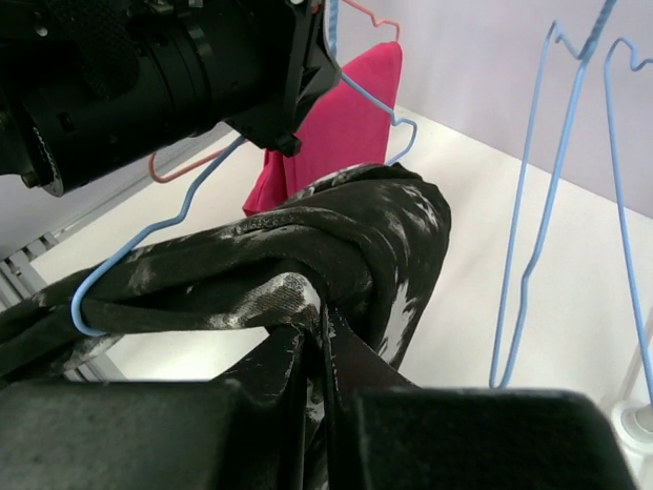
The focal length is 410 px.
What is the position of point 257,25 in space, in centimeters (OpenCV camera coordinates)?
(-3.1, -9.8, 18.3)

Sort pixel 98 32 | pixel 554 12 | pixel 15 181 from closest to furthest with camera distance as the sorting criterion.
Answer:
pixel 98 32, pixel 554 12, pixel 15 181

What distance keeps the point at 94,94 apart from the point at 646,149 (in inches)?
28.44

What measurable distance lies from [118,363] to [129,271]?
455 mm

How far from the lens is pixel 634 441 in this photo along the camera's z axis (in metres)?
0.43

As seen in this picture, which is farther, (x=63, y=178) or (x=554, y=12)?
(x=554, y=12)

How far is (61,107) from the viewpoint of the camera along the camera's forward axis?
13.0cm

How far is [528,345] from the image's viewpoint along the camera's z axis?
1.754ft

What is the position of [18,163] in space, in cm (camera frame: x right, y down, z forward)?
(-10.4, -2.8, 13.7)

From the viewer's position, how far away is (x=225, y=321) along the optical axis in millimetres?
124

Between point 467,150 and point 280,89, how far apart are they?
645mm

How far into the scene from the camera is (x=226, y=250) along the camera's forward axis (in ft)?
0.46

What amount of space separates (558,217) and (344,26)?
1.794 feet

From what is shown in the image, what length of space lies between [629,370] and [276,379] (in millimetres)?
593

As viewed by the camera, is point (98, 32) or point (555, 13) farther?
point (555, 13)

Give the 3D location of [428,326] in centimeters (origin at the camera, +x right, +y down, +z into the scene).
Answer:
(13.8, 11.0, 55.6)

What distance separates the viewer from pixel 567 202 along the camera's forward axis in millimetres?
683

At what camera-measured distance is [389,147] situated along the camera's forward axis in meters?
0.78

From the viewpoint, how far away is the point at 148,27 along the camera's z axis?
0.489 ft

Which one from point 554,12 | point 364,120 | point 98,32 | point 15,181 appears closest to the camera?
point 98,32

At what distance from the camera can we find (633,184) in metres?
0.64

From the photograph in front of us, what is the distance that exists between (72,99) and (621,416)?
1.864 feet

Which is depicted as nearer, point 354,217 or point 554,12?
point 354,217
